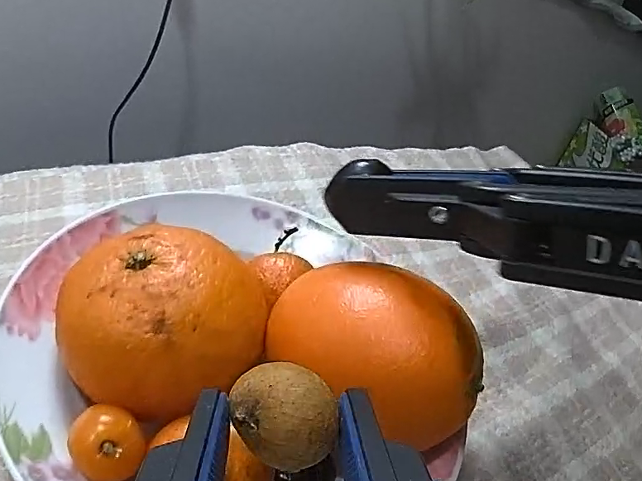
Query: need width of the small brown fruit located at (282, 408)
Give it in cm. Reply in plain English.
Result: To fit around the small brown fruit located at (282, 408), the fingers should spread 2.3 cm.
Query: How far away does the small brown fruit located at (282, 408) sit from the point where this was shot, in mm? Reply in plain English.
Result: Along the camera's viewing axis, the small brown fruit located at (282, 408) is 112 mm out.
